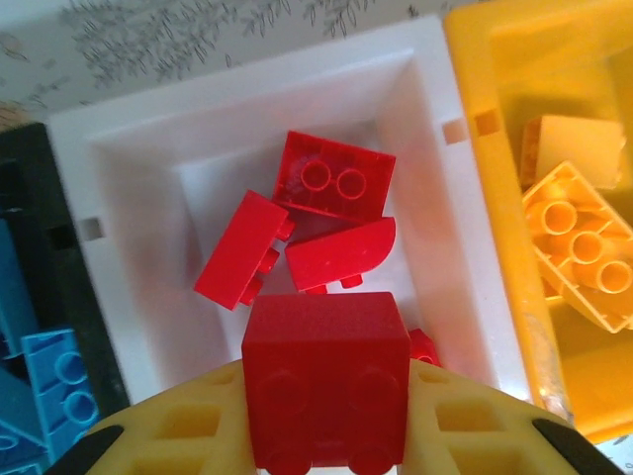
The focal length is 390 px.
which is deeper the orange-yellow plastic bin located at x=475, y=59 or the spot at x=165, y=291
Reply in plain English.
Comparing the spot at x=165, y=291 and the orange-yellow plastic bin located at x=475, y=59, the more distant object is the spot at x=165, y=291.

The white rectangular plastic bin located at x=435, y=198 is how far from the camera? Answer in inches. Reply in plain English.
The depth of the white rectangular plastic bin located at x=435, y=198 is 5.1 in.

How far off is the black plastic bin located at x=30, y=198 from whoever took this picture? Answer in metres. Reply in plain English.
The distance from the camera to the black plastic bin located at x=30, y=198 is 0.114 m.

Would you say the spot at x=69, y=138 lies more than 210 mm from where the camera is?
No.

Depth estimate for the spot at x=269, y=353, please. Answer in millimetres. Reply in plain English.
The spot at x=269, y=353 lies at roughly 70 mm from the camera.

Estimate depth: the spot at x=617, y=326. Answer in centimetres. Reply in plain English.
The camera is separated from the spot at x=617, y=326 by 14.9 cm.

